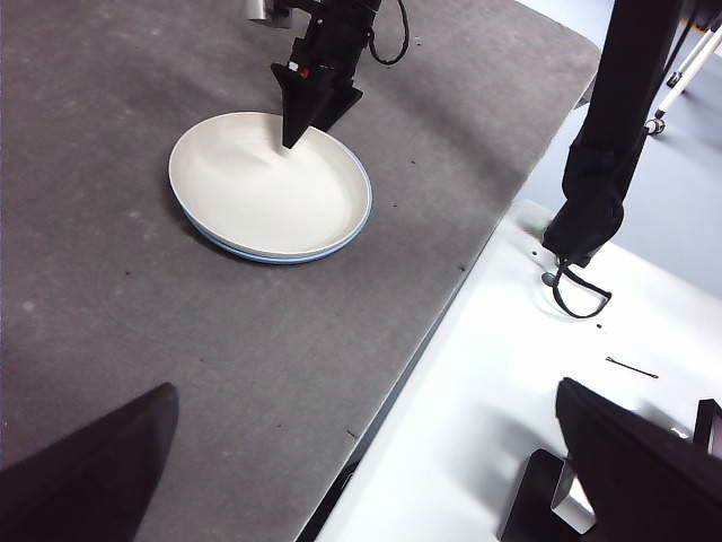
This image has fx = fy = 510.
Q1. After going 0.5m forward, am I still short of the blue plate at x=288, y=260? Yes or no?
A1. no

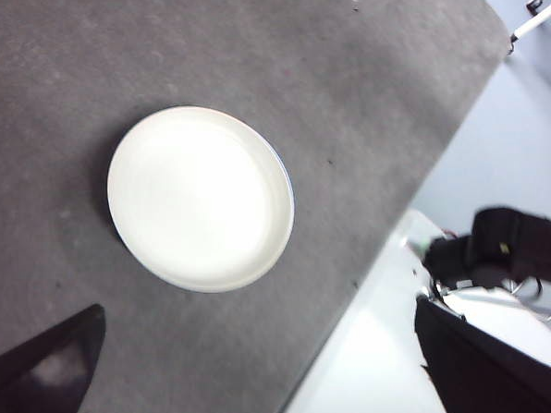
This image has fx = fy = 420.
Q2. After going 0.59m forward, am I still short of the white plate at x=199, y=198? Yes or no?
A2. no

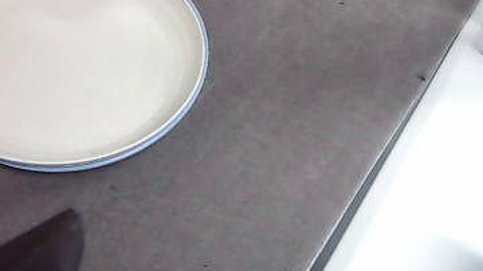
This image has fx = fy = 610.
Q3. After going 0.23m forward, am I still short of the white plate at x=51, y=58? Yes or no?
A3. yes

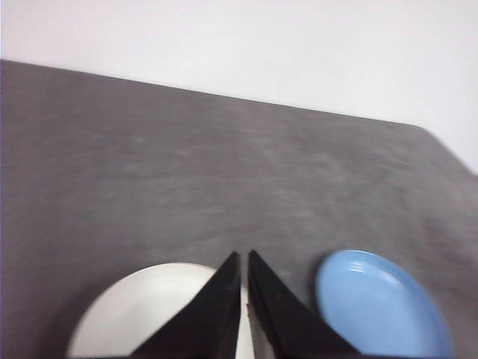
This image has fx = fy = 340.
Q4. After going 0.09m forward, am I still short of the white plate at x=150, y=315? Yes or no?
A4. yes

